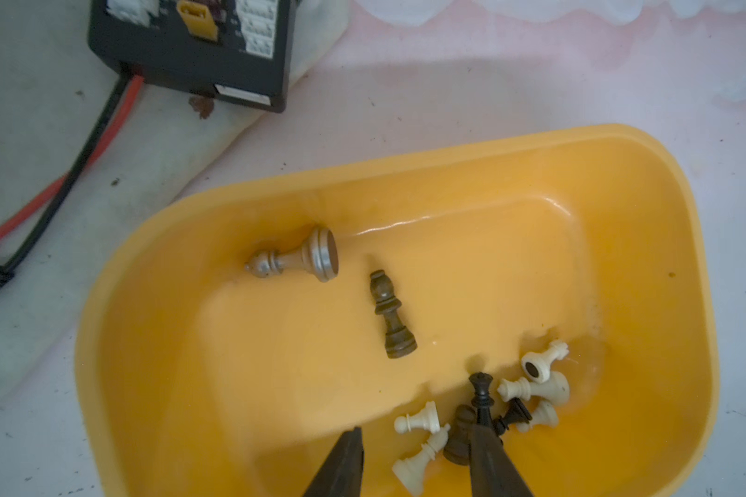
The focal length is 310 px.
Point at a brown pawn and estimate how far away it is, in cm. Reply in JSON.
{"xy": [399, 338], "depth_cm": 16.4}
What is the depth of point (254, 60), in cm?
13.0
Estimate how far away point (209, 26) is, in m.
0.13
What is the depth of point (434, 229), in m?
0.18
